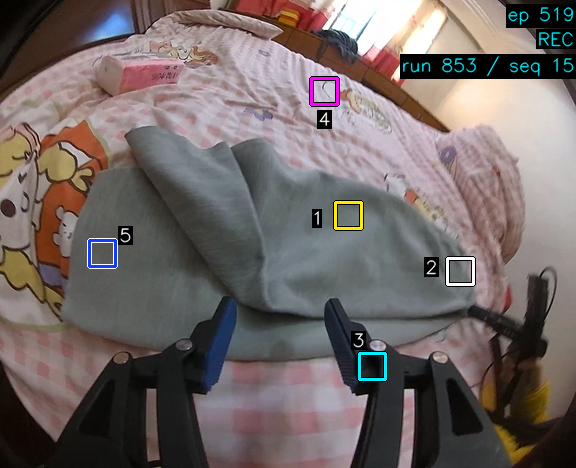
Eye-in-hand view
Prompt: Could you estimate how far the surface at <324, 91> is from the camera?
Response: 64.5 cm

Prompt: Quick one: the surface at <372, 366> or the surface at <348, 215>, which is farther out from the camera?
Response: the surface at <348, 215>

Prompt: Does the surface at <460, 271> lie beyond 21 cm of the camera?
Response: yes

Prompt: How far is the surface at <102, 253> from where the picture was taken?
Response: 13.0 cm

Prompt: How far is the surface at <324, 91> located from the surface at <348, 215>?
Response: 66.8 cm

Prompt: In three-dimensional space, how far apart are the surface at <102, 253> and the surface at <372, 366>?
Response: 18.6 cm

